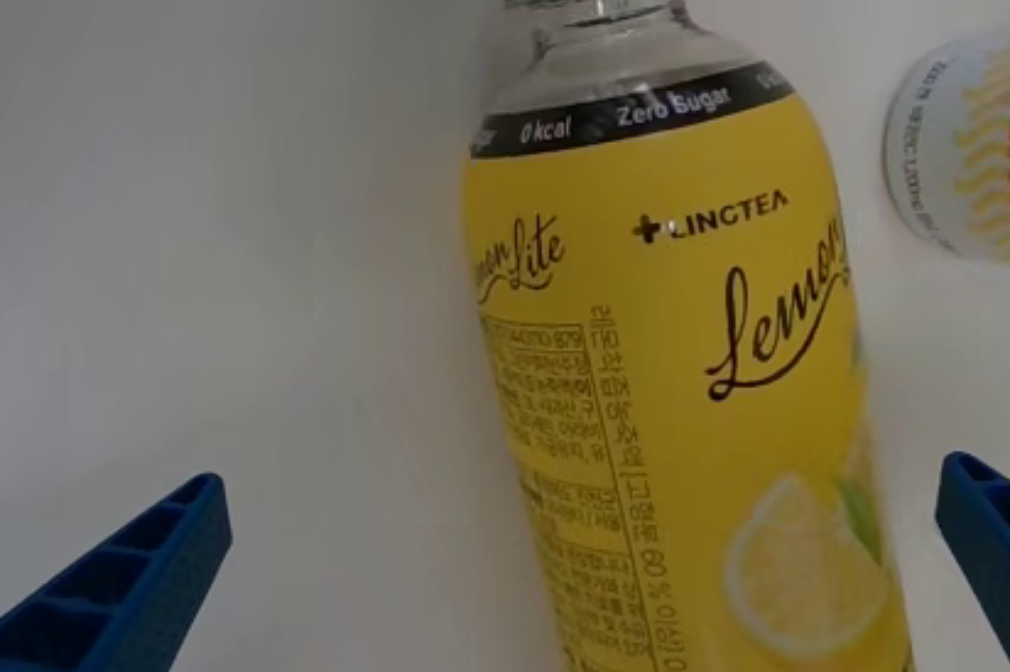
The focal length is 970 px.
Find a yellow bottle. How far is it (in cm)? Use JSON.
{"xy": [685, 484], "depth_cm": 14.1}
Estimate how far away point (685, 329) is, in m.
0.136
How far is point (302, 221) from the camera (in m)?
0.175
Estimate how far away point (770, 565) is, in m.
0.144
